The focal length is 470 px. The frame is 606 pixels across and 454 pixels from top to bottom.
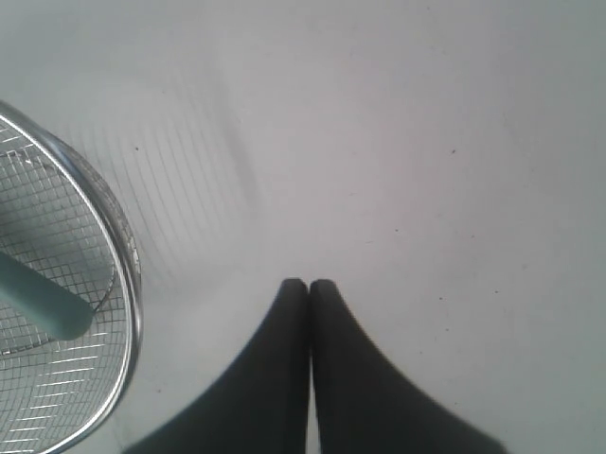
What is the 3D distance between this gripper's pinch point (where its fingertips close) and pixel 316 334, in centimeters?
3.0

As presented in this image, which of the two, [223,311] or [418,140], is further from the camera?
[223,311]

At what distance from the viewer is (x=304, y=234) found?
0.242m

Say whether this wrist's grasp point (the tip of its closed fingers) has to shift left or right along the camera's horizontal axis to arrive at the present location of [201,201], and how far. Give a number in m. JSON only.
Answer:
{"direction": "left", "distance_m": 0.055}

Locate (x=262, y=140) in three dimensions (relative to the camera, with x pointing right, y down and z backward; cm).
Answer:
(-2.0, -3.3, -23.4)

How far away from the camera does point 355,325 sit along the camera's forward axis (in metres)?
0.094

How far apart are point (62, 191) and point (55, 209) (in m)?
0.012

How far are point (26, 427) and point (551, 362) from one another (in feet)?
1.050

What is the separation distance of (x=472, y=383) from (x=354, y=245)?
3.70 inches

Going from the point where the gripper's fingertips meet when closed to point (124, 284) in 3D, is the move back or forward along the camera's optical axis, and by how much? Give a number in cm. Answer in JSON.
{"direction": "forward", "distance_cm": 7.8}

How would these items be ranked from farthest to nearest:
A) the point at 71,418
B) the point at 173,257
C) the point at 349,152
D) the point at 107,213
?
the point at 71,418 > the point at 173,257 > the point at 349,152 > the point at 107,213

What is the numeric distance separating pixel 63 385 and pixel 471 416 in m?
0.242

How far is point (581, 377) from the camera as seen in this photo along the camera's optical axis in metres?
0.231

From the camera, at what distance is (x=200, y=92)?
0.768ft

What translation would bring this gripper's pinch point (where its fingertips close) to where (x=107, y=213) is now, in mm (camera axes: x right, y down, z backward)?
(-82, -31, -73)

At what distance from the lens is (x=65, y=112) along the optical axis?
25.0 centimetres

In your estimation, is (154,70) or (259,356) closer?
(259,356)

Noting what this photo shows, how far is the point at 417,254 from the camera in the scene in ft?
0.763

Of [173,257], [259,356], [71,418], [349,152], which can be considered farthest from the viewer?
[71,418]

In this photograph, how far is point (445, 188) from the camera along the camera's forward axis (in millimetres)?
222

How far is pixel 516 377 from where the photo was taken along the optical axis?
0.238 meters

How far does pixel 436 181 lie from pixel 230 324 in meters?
0.137

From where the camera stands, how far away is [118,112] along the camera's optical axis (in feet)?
0.803

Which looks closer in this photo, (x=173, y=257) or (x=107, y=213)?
(x=107, y=213)

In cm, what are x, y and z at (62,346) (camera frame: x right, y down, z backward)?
(-14.6, 8.6, -28.8)

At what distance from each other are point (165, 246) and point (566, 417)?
8.93 inches

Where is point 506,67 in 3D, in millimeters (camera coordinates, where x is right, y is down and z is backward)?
(89, -61, -205)
